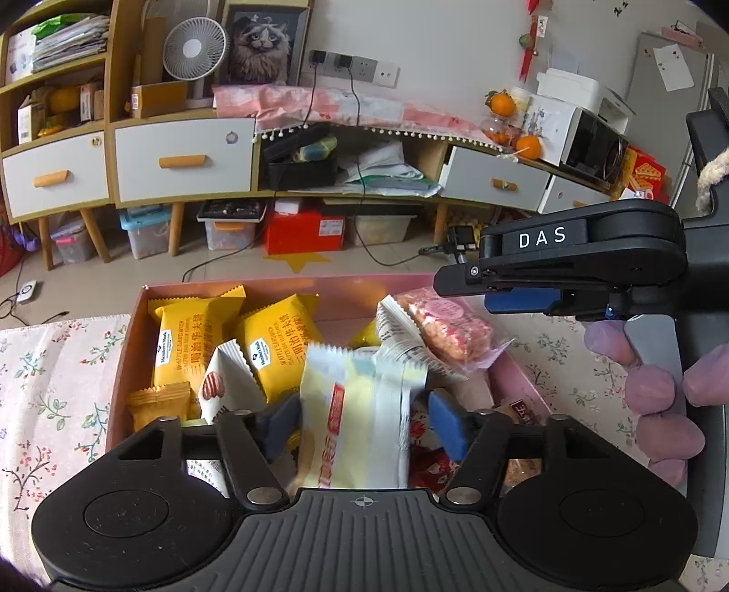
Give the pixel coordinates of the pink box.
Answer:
(282, 288)

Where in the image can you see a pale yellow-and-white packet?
(360,410)

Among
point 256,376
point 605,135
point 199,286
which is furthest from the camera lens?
point 605,135

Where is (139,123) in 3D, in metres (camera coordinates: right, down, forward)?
(-0.533, -0.451, 0.574)

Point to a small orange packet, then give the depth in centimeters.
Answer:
(159, 402), 15.0 centimeters

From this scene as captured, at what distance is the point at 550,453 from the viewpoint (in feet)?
0.230

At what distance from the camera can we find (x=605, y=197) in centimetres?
120.6

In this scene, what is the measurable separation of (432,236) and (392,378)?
3.685 ft

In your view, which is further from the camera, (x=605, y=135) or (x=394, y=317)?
(x=605, y=135)

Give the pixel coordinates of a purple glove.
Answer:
[656,387]

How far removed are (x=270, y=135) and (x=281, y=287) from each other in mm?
661

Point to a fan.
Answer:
[195, 46]

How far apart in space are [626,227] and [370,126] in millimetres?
863

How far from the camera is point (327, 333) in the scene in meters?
0.272

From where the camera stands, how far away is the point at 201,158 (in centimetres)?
69.4

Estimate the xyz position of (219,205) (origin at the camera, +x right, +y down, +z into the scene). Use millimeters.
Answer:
(-402, -300, 840)

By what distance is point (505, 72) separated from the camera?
40.17 inches

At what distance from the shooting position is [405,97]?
1026 millimetres

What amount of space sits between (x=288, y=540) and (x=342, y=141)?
98.9 centimetres

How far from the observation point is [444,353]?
0.700 feet

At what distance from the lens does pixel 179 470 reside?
6.3cm

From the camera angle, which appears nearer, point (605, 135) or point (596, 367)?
point (596, 367)

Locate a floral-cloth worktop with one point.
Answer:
(50, 391)
